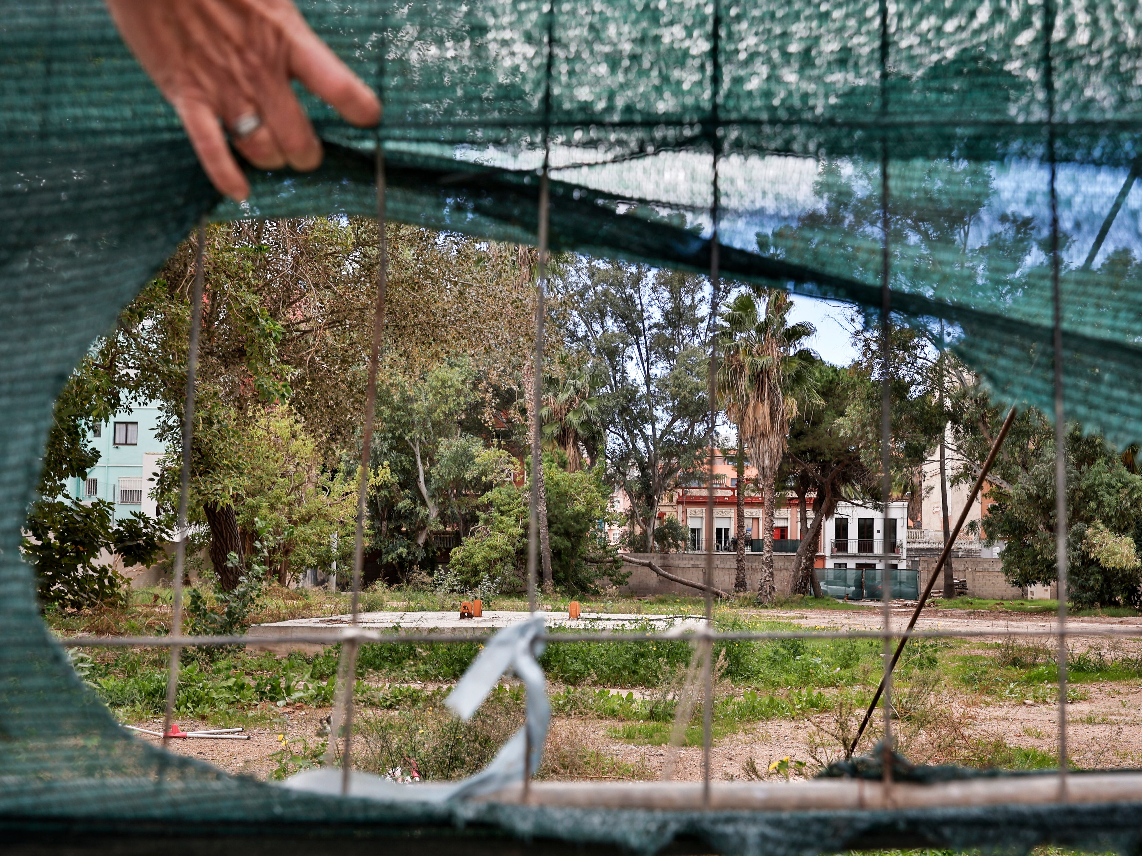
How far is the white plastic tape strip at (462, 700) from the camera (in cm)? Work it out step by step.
Opposite edges: (288, 787), (541, 612)
Real span ≈ 43.8 cm
Span in the image = √((541 − 288)² + (787 − 612)²) = 308 px
Focal length ≈ 920 px
Depth = focal length × real span ÷ span in the image = 920 × 43.8 ÷ 308 = 130.8 cm
